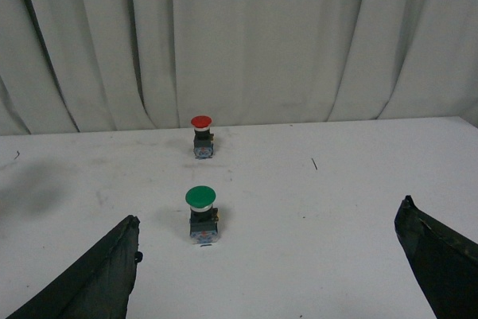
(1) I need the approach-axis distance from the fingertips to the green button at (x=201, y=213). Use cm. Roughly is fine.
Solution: 22 cm
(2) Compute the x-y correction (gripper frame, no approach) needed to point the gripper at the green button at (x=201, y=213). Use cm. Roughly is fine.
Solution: 4 cm left, then 20 cm down
